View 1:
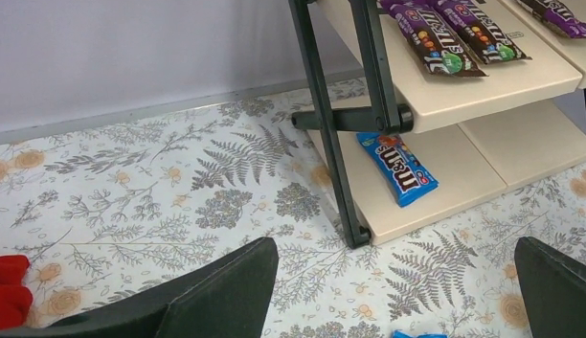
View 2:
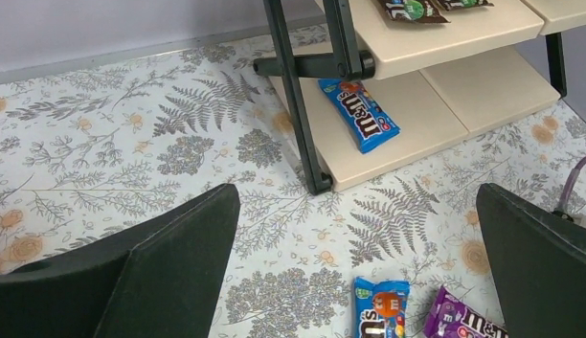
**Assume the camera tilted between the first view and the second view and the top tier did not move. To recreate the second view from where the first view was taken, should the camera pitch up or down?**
Down

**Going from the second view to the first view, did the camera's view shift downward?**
No

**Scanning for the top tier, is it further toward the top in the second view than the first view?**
Yes

